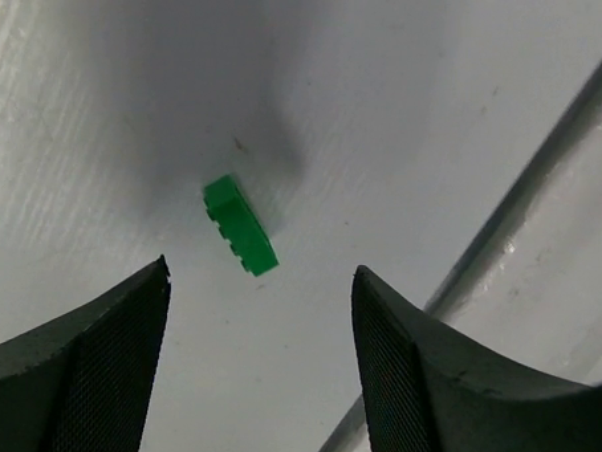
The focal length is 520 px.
<question>Which direction and how far sideways to align the fingertips with the small dark green lego? I need it in meters.</question>
<answer>Left: 0.006 meters.</answer>
<question>Teleop check — nudging the hand 0.046 meters forward, would it still be short of the small dark green lego?</question>
<answer>No.</answer>
